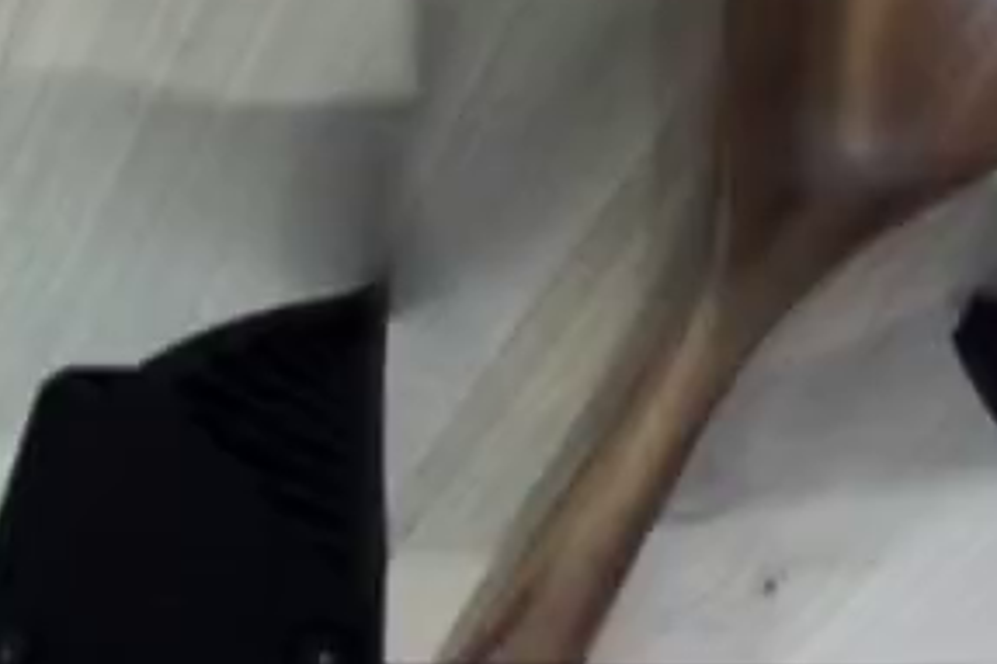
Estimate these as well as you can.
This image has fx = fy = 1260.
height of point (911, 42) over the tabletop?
2.0 centimeters
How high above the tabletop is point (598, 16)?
0.0 centimeters
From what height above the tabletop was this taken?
17.3 centimeters
